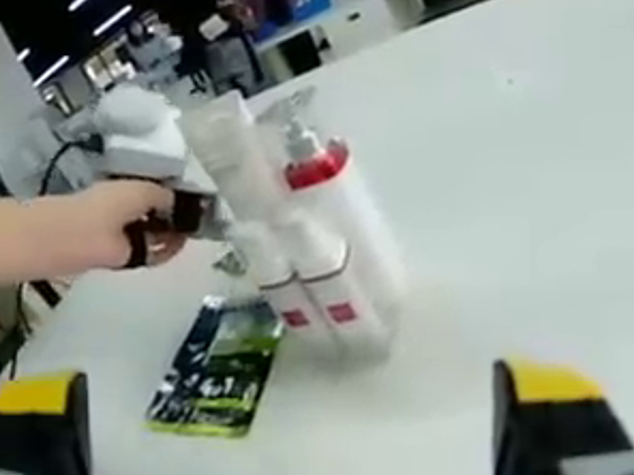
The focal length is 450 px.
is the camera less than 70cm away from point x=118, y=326 Yes.
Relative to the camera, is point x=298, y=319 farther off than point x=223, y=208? No.
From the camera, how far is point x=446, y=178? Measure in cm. 42.6
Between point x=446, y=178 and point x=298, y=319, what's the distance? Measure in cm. 22.6
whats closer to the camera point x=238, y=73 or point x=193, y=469 point x=193, y=469
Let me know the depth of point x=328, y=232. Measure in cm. 25.6
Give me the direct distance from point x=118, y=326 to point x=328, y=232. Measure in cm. 35.8
